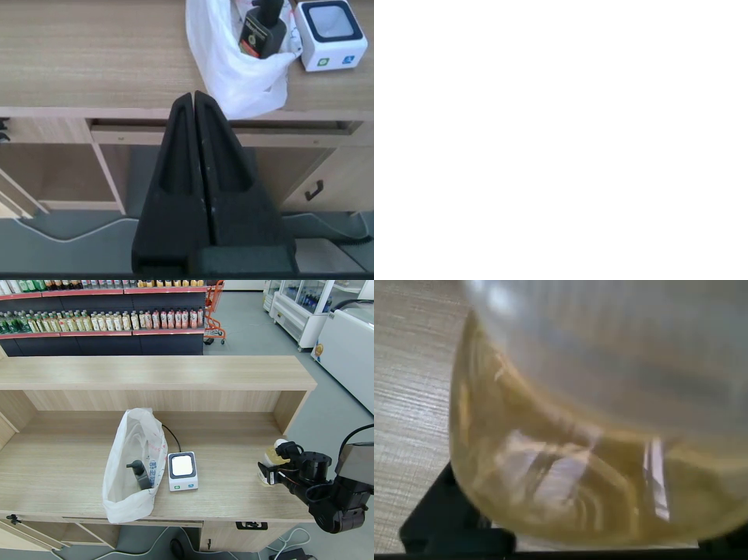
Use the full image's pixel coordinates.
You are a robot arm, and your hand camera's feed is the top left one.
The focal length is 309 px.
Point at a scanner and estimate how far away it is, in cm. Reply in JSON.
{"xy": [329, 33], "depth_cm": 52.0}
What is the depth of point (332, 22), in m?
0.534
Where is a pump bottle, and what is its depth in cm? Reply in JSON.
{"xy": [262, 26], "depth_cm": 46.8}
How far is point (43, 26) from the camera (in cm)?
60.8
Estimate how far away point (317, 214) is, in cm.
113.6
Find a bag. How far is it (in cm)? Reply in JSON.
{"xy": [224, 64], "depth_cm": 41.3}
